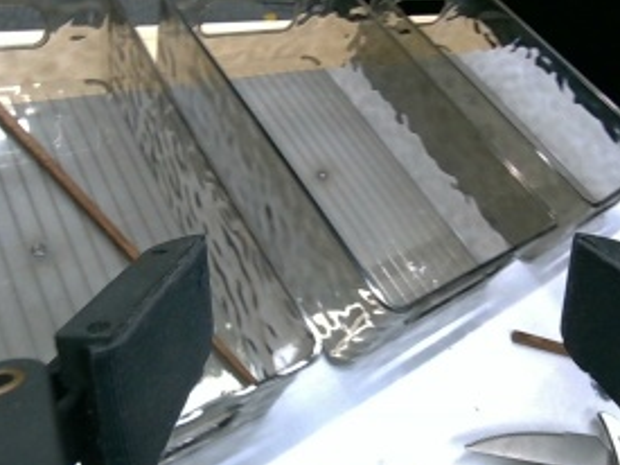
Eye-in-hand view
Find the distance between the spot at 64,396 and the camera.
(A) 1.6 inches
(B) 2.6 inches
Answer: B
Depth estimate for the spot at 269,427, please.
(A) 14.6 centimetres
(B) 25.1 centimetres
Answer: B
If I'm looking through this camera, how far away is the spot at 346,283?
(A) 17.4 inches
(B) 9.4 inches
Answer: B
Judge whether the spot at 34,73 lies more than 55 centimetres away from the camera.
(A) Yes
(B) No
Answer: B
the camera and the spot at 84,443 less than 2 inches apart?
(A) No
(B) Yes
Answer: A
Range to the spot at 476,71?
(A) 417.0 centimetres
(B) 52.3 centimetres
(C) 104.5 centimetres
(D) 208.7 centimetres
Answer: B
